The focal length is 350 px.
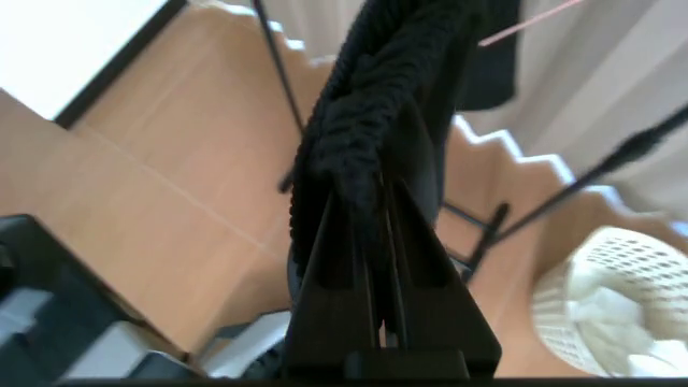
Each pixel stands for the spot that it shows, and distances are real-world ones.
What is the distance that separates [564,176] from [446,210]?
18.14 inches

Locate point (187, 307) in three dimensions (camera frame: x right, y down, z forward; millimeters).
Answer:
(-559, 405, 1252)

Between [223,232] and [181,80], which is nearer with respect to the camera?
[223,232]

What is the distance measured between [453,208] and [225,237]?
0.873 meters

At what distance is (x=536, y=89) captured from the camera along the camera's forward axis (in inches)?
40.85

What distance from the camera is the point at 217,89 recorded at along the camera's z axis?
1.592m

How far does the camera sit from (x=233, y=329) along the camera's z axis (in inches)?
40.89

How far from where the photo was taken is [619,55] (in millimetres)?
771

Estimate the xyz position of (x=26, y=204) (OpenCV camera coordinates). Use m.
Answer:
(-1.311, 0.038, 1.426)

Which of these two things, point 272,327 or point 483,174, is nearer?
point 272,327

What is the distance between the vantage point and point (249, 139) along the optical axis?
149.0cm

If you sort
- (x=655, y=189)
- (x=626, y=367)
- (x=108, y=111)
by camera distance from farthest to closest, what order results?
(x=108, y=111) → (x=655, y=189) → (x=626, y=367)

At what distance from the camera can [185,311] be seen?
1.248 metres

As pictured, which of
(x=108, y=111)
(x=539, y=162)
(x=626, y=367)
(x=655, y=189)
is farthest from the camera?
(x=108, y=111)

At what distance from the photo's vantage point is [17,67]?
3.968 feet

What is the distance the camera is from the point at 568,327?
0.881 metres

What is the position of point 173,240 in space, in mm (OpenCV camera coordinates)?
(-655, 173, 1346)

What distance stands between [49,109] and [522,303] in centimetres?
193.4

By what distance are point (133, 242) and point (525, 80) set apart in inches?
58.36

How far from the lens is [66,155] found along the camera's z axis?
4.933 ft

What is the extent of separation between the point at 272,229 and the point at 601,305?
114.8cm

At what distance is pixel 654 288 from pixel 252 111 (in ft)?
5.094

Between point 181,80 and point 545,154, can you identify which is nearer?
point 545,154
